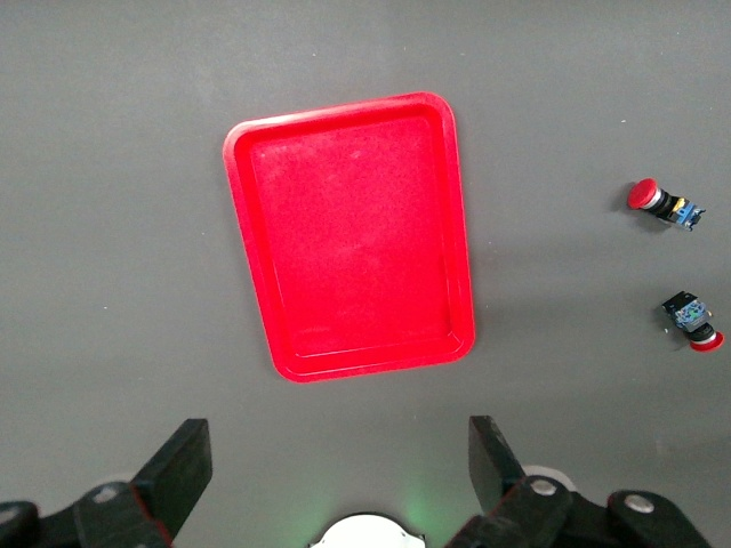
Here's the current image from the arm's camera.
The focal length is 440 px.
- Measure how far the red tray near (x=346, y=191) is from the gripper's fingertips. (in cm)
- The red tray near (x=346, y=191) is 41.3 cm away.
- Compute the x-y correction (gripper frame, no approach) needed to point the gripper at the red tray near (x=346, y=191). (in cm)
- It's 1.8 cm to the left and 13.6 cm up in the gripper's frame.
